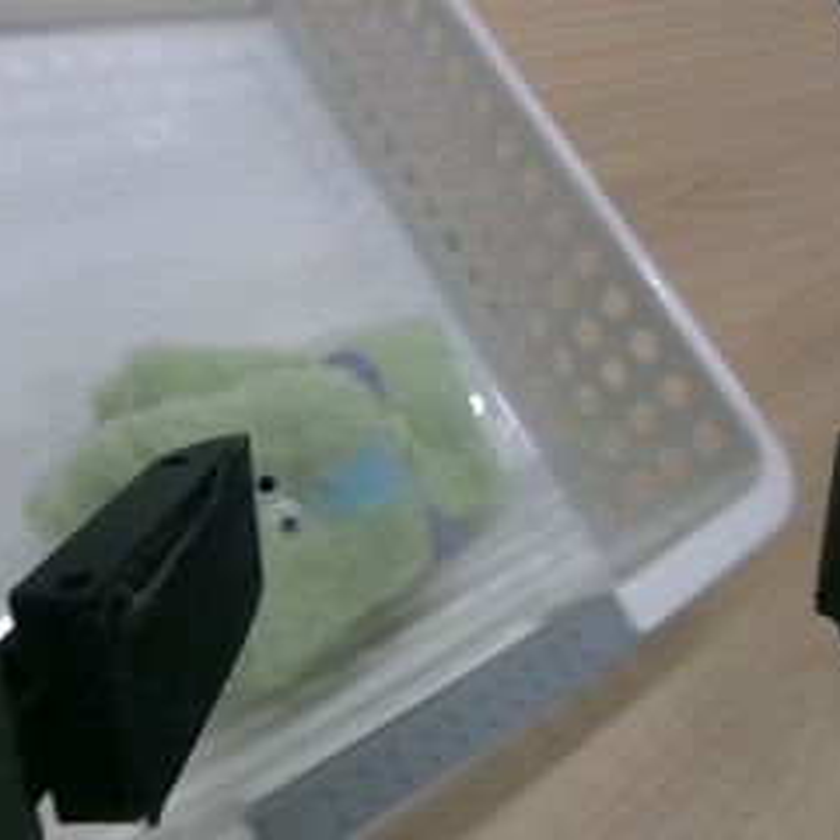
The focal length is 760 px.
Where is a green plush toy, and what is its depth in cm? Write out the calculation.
Position in the image: (376, 463)
Edges: (174, 347), (376, 607)
Apparent size = √((376 − 174)² + (607 − 347)²) = 329 px
Real size ≈ 8.3 cm
Depth = focal length × real size / apparent size = 760 × 8.3 / 329 = 19.2 cm
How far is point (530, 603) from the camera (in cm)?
23.6
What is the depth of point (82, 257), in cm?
23.7
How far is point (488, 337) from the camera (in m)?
0.266
